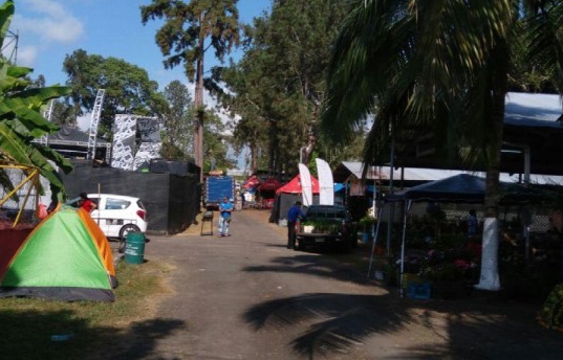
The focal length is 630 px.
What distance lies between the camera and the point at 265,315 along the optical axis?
9766mm

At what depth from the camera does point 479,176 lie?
16128 mm

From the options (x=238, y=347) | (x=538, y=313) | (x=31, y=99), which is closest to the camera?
(x=238, y=347)

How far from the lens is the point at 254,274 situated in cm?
1450

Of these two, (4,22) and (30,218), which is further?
(30,218)

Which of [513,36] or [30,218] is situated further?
[30,218]

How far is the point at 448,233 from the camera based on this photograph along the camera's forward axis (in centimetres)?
2378

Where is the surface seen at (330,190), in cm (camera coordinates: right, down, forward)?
(228, 51, 2899)

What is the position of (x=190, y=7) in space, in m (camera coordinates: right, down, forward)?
(-5.55, -10.49, 38.14)

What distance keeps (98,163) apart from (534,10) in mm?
21898

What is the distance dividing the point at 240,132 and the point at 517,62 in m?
37.7

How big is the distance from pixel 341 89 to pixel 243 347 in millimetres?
6041

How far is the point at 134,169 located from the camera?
38836 millimetres

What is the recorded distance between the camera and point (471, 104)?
1091 cm

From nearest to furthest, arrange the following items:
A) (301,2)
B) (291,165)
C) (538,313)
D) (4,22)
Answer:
(538,313) → (4,22) → (301,2) → (291,165)

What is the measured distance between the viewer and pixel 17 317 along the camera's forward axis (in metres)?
8.67

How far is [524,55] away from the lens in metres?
12.2

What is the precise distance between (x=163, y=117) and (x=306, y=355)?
7251cm

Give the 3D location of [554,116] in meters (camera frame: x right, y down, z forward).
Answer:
(6.66, -1.55, 15.30)

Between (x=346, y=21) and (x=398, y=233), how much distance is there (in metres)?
12.5

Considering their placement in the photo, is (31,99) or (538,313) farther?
(31,99)

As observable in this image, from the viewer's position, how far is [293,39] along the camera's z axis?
39.7 metres

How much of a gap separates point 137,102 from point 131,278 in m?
55.9
